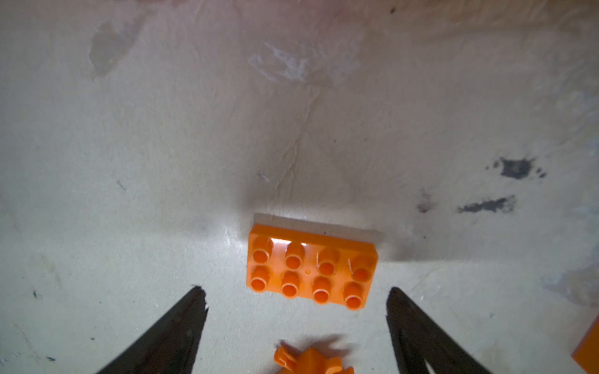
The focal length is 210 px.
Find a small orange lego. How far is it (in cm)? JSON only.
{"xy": [310, 362], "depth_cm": 12.8}
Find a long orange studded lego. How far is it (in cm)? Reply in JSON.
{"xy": [321, 268], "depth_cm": 10.2}
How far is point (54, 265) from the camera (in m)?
0.14
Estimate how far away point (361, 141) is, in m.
0.09
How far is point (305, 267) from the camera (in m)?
0.11
